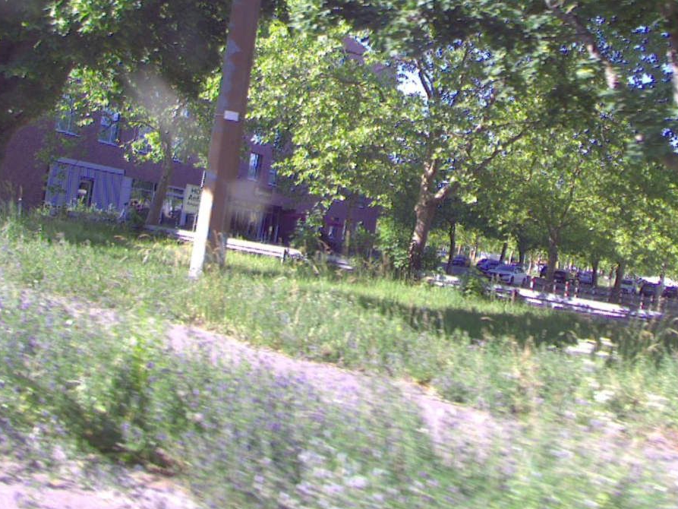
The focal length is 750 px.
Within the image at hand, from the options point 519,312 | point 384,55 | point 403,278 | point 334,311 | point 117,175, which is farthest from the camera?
point 117,175

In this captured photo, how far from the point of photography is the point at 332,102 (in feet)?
68.3

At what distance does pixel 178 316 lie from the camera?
30.2ft

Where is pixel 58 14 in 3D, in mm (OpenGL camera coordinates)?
(-3842, 3164, -10070)

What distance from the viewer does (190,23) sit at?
11340mm

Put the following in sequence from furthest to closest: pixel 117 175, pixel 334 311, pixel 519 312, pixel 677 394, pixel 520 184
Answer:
pixel 117 175
pixel 520 184
pixel 519 312
pixel 334 311
pixel 677 394

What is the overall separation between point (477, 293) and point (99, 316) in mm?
14081

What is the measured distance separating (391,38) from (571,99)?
13.6 ft

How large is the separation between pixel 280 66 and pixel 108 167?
88.5 ft

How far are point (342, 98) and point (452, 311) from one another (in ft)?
26.1

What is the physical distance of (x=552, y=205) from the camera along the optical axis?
106 ft

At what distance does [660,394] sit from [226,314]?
482 cm

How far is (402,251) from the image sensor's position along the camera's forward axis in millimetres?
22262

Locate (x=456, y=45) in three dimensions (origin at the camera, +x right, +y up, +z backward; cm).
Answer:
(132, 225, -828)

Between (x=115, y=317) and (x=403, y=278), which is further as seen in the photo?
(x=403, y=278)

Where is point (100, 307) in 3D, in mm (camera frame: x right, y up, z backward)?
(-2911, -616, -9195)

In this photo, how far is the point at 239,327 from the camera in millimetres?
8803

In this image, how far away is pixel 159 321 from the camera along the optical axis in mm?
9118

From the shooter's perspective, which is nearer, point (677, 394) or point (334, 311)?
point (677, 394)

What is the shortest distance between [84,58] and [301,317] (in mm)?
4881

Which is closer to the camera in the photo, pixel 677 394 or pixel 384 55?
pixel 677 394

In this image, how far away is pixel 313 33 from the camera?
27.1ft

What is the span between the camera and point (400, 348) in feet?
25.8
